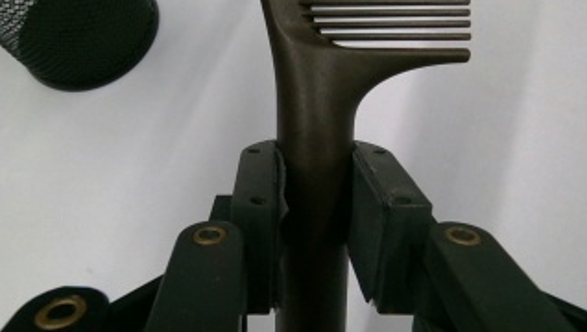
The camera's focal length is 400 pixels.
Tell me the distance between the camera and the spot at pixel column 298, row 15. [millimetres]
84

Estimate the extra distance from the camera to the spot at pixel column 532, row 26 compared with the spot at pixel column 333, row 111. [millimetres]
124

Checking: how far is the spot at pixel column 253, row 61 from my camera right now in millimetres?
217

